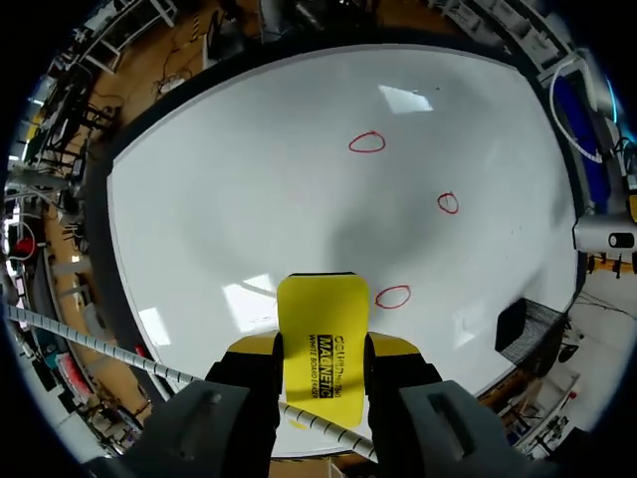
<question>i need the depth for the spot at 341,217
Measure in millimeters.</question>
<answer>Relative to the camera, the spot at 341,217 sits at a depth of 202 mm.</answer>
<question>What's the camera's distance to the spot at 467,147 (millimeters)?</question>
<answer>The range from the camera to the spot at 467,147 is 198 mm.</answer>
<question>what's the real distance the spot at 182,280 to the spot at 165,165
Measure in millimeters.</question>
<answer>The segment joining the spot at 182,280 and the spot at 165,165 has a length of 146 mm.</answer>
